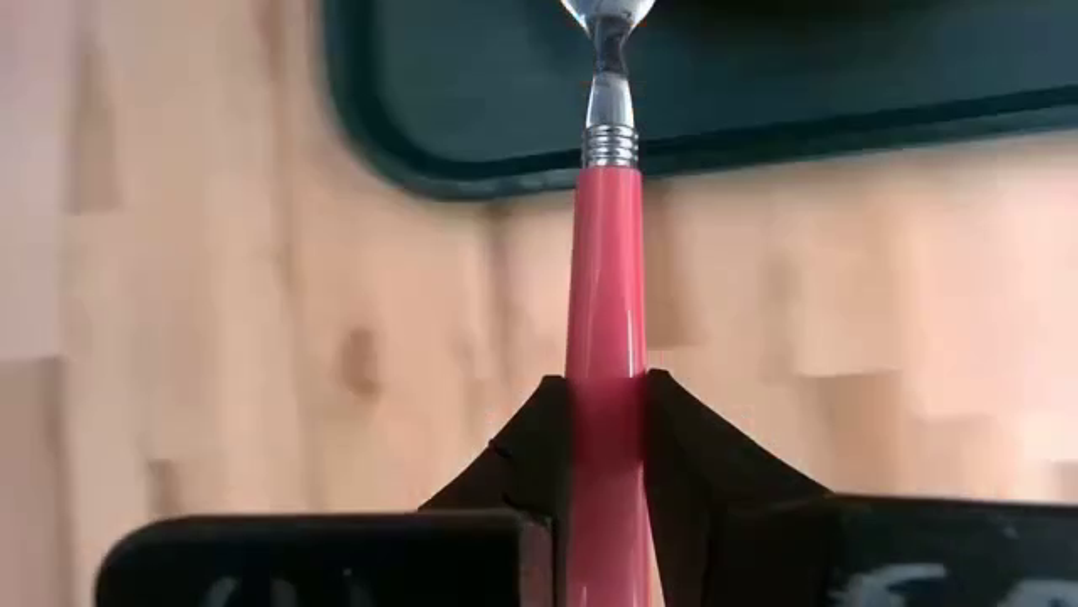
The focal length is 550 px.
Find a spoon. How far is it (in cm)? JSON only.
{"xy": [608, 570], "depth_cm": 9.4}
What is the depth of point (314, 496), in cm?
24.7
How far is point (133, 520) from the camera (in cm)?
25.7
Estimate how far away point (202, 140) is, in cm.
26.2
